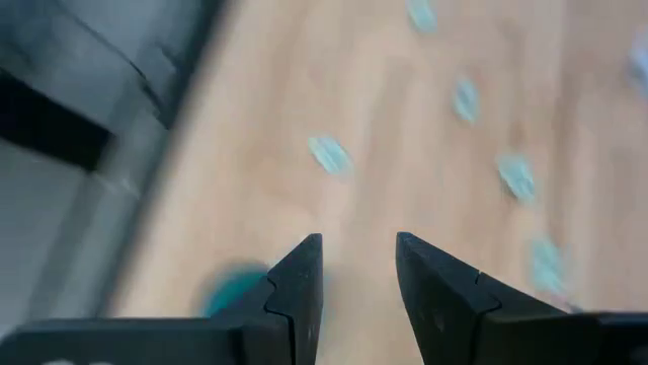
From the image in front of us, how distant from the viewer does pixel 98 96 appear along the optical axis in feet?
5.85

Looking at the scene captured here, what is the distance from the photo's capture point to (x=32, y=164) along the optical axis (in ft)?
5.62

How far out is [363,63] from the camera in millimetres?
508

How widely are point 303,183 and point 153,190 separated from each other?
24.6 cm

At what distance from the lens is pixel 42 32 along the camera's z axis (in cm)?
203.8

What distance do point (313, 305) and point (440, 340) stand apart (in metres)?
0.03

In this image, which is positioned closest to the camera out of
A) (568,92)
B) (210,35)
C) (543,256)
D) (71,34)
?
(543,256)

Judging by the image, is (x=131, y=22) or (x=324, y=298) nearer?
(x=324, y=298)

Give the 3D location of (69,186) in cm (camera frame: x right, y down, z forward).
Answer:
(-129.2, 0.1, 162.5)

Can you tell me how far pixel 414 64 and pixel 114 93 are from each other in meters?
1.83

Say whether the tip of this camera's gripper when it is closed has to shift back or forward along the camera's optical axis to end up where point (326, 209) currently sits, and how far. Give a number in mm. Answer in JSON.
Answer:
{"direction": "forward", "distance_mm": 342}

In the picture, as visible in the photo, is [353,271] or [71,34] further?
[71,34]

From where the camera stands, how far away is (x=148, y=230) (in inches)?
19.58

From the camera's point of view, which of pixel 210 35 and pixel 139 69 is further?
pixel 139 69

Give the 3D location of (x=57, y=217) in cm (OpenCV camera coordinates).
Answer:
(-131.7, 15.5, 158.2)

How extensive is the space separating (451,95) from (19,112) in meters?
1.70

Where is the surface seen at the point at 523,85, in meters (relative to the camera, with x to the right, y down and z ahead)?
(0.271, -0.138, 0.447)

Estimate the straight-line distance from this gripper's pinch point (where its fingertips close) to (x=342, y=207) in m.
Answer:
0.34

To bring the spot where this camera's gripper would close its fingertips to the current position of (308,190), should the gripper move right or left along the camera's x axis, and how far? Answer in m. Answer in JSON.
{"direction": "left", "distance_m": 0.036}

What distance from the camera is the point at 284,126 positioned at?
0.50m

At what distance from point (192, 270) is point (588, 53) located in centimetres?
62.5

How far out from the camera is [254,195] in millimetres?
480

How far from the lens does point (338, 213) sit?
1.464 ft

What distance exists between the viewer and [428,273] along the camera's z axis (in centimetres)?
8.0

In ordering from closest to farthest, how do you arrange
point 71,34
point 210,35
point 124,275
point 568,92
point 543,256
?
1. point 543,256
2. point 568,92
3. point 124,275
4. point 210,35
5. point 71,34

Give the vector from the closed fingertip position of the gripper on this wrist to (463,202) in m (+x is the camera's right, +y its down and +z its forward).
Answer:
(0.164, 0.002, 0.308)

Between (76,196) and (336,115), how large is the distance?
1.68m
